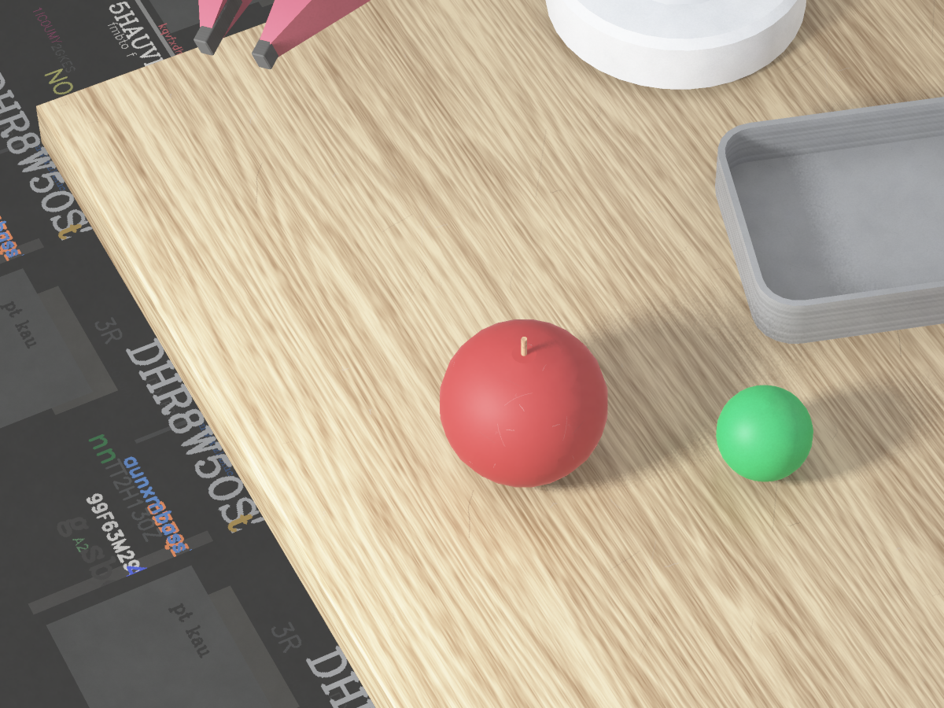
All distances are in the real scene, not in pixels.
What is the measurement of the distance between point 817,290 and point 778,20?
0.152m

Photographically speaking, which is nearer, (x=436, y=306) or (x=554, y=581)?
(x=554, y=581)

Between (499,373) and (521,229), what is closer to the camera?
(499,373)

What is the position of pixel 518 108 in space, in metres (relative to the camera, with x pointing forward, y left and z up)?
(1.632, -0.022, 0.120)

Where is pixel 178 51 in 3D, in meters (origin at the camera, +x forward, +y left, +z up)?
(2.915, 0.255, 0.264)

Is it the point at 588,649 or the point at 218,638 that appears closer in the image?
the point at 588,649

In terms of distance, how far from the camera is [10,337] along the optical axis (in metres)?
2.711

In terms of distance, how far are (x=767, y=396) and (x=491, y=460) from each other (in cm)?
12.5

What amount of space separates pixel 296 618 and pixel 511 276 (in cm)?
101.0

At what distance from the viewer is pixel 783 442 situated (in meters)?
1.457

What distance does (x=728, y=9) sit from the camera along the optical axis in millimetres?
1625

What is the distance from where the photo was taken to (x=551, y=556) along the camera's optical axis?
1462 millimetres

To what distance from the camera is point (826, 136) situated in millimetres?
1600

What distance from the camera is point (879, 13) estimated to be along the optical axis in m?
1.672

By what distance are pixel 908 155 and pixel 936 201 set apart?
0.032 meters

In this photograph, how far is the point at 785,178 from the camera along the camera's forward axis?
1598mm

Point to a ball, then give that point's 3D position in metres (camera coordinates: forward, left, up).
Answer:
(765,433), at (1.456, -0.128, -0.034)

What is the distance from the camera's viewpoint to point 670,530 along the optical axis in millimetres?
1470
